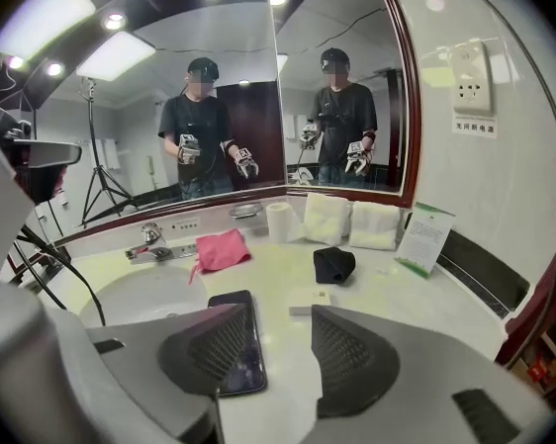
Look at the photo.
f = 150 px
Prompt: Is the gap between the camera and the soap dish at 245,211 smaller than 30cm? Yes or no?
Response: no

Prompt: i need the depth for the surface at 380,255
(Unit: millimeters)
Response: ~324mm

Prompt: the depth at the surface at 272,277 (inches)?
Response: ~12.0in

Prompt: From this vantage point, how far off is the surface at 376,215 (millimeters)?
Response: ~348mm

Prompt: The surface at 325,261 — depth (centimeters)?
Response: ~29.8cm

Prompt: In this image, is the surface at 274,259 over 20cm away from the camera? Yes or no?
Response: yes

